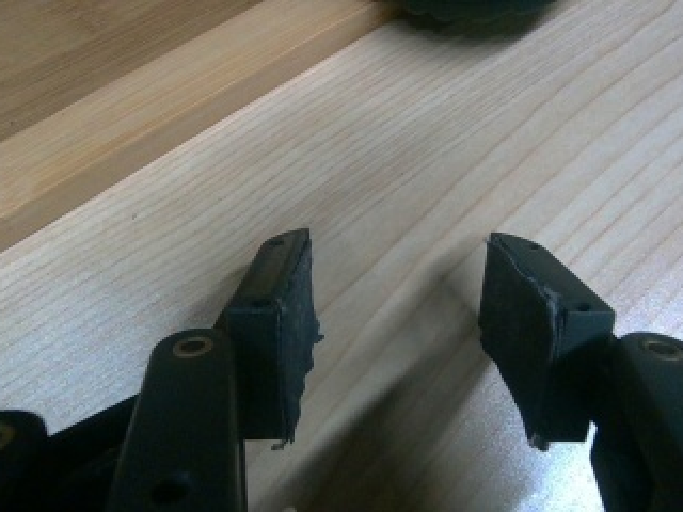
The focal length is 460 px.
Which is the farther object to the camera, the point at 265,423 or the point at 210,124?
the point at 210,124

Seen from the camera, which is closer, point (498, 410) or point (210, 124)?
point (498, 410)

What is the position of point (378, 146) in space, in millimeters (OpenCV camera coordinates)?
(10, -30, 128)

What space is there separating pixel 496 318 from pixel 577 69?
9.4cm

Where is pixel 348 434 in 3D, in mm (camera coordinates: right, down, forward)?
(2, 39, 101)

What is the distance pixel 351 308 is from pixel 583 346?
55 mm

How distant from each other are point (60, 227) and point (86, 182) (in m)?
0.01

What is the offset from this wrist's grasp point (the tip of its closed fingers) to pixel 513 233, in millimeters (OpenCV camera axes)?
(31, -13, 5)

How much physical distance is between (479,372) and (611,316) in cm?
4.4

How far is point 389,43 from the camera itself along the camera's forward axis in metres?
0.14

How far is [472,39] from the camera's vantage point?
0.14m

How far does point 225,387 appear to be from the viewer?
0.06 m

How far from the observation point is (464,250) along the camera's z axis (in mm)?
116

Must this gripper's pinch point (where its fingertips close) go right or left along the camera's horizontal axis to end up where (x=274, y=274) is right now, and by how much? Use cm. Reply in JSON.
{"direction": "left", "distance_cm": 2.5}

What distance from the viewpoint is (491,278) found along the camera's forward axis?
8.8cm

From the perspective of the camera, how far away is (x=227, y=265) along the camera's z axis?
116 millimetres

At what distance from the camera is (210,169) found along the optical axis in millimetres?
126

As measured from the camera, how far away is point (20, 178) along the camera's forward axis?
0.374 ft

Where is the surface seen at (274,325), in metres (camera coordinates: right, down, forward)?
(-0.010, 0.010, 0.070)

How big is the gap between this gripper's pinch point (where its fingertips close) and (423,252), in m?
0.01

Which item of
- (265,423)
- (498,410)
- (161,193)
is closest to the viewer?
(265,423)

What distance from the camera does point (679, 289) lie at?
0.11 m

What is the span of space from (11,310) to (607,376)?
127mm

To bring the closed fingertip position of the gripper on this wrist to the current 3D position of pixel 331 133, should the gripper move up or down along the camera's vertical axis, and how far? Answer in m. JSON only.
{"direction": "up", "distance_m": 0.042}

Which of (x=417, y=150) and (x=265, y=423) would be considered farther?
(x=417, y=150)

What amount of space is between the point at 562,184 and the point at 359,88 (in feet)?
0.21

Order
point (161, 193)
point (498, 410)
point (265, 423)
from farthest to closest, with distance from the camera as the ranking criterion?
point (161, 193)
point (498, 410)
point (265, 423)
